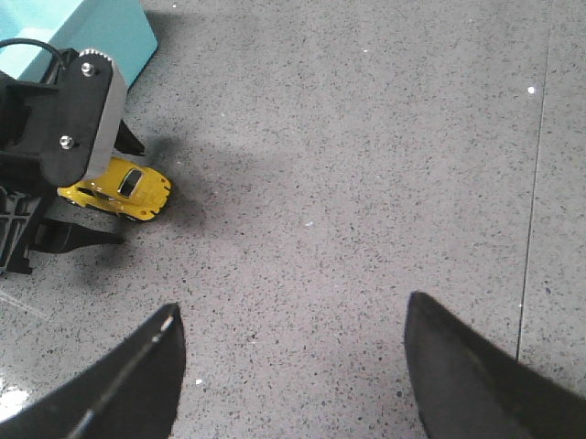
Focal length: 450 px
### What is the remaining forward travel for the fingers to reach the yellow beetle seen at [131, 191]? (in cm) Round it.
25

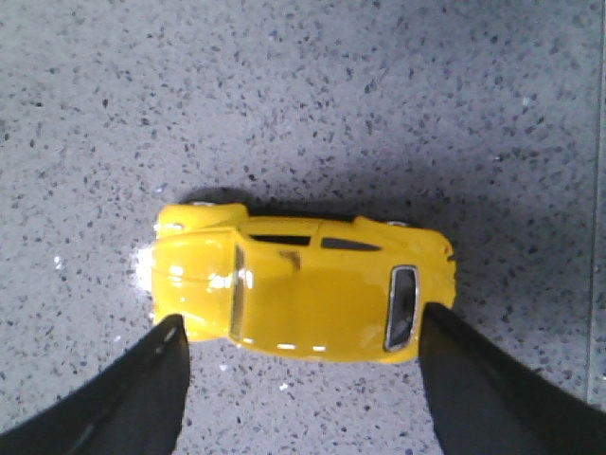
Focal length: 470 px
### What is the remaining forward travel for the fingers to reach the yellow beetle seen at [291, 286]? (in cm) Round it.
2

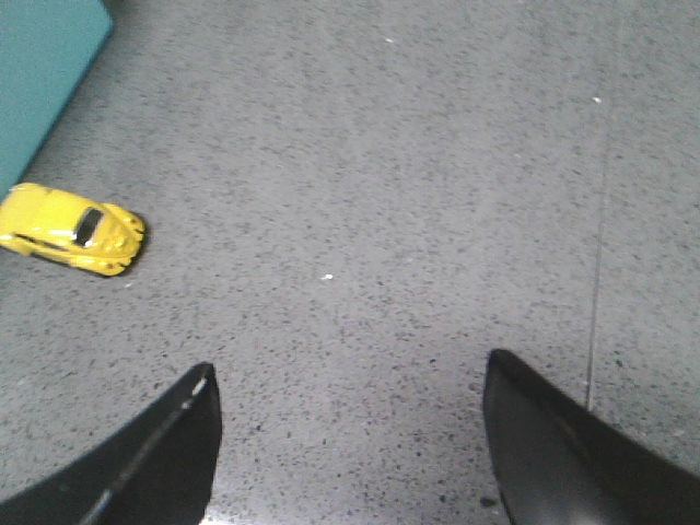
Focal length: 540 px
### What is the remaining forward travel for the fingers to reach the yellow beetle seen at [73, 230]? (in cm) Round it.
22

